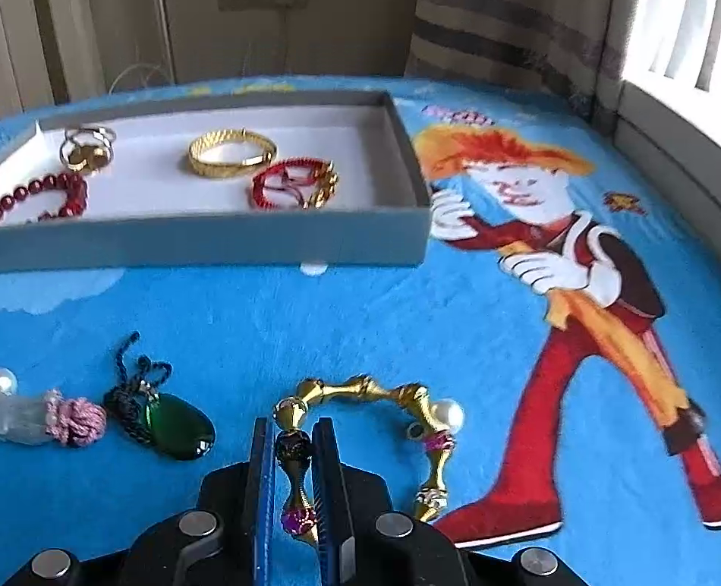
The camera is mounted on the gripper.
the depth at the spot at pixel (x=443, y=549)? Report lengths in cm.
7 cm.
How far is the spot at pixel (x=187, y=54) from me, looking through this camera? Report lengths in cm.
82 cm.
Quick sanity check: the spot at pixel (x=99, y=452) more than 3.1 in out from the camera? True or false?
True.
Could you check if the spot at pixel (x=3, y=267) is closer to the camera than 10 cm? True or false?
False.
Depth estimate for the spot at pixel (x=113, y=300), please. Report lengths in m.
0.20 m.
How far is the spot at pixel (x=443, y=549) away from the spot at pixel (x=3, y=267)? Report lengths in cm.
26 cm.
